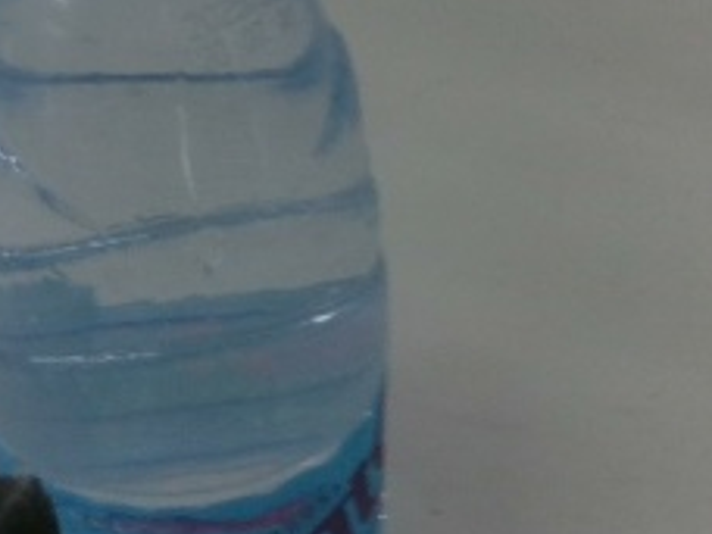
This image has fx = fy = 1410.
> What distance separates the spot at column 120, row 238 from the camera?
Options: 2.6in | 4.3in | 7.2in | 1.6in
7.2in
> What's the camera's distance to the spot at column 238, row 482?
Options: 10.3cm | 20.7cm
20.7cm
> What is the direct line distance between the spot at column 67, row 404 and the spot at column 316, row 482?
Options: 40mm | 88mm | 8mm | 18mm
40mm
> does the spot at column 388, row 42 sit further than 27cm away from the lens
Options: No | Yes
Yes
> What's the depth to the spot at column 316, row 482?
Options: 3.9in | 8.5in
8.5in
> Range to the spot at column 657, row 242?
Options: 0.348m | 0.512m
0.348m
